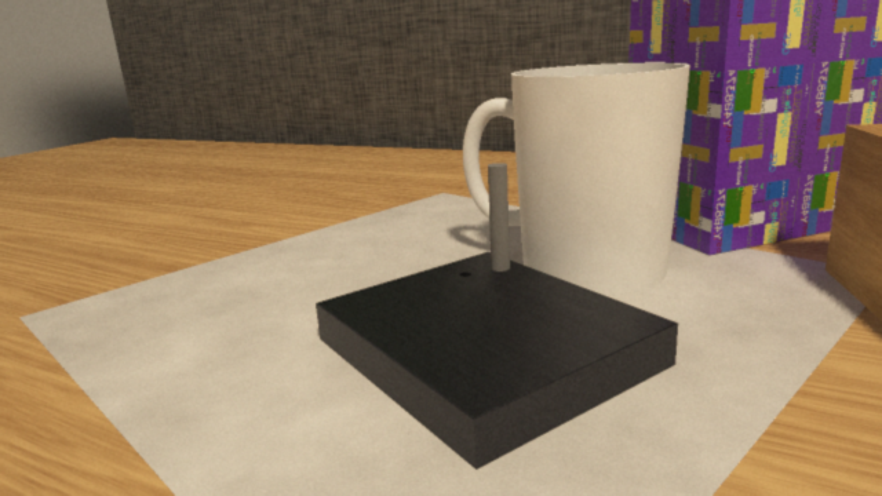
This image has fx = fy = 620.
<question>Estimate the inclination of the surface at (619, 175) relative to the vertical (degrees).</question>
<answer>~2 deg</answer>
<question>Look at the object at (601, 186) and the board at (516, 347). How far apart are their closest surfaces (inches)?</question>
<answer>~0.7 in</answer>
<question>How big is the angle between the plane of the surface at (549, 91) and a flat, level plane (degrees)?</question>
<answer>~89 deg</answer>
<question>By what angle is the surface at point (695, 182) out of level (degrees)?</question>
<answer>~90 deg</answer>
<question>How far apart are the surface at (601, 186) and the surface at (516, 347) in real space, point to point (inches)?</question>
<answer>~4.3 in</answer>
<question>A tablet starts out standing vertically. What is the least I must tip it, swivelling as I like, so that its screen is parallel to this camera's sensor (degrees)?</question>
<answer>~19 deg</answer>
